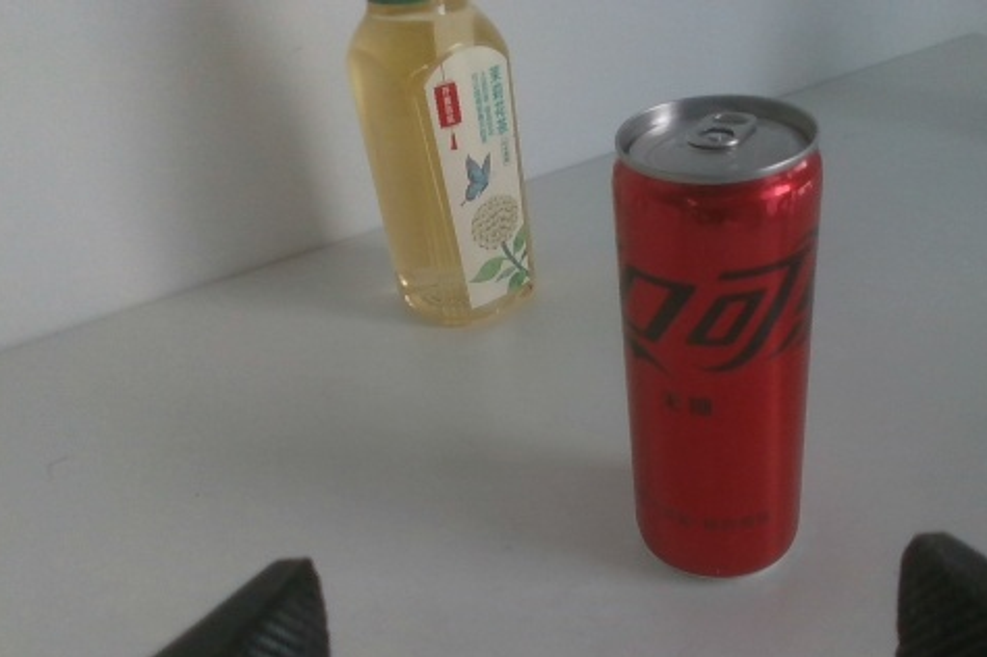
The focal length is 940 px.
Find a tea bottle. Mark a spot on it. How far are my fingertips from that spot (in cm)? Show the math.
Where the fingertips would meet: pixel (619, 618), depth ~ 11.9 cm
Tea bottle: pixel (449, 169), depth ~ 41.8 cm
Ahead = object depth - fingertip depth = 41.8 - 11.9 = 29.9 cm
Right of the fingertips ~ -6.5 cm
Down from the fingertips ~ -12.1 cm
Straight-line distance = sqrt(ahead**2 + right**2 + down**2) = sqrt(29.9**2 + (-6.5)**2 + (-12.1)**2) = 32.9 cm
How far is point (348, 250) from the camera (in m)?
0.54
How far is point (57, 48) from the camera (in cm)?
43.8
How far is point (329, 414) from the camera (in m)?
0.40
